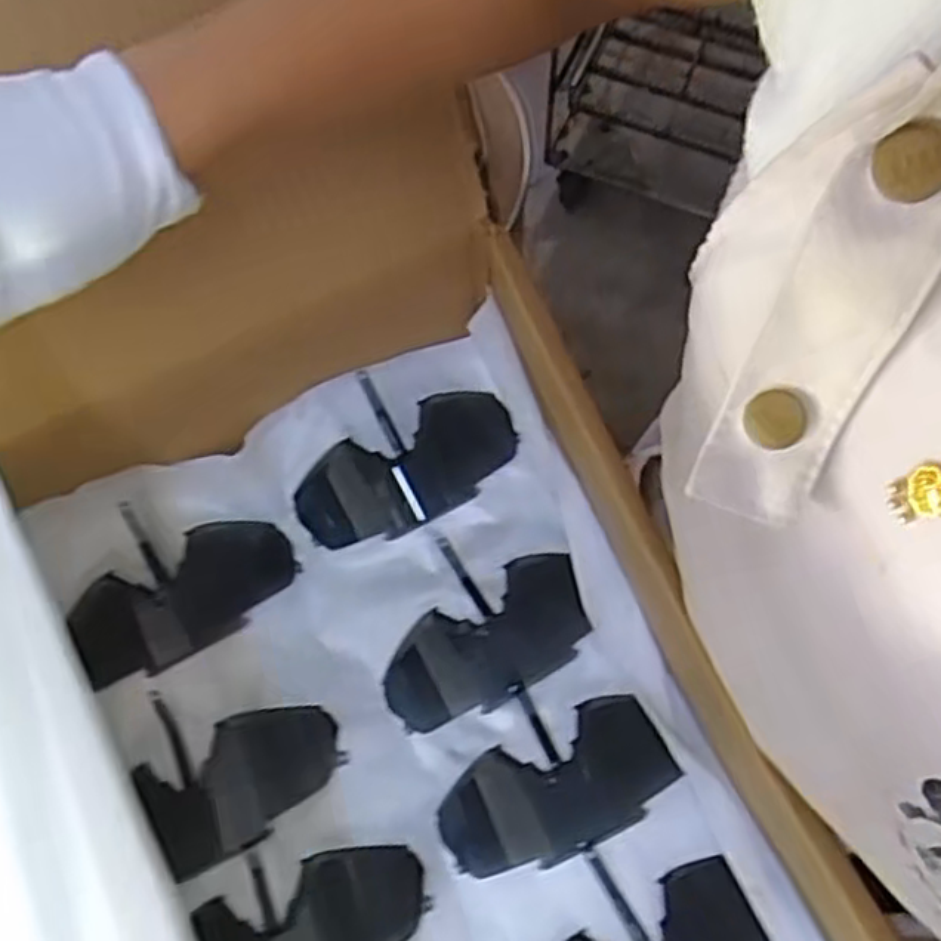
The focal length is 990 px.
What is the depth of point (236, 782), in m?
0.49
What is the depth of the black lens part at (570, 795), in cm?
49.9
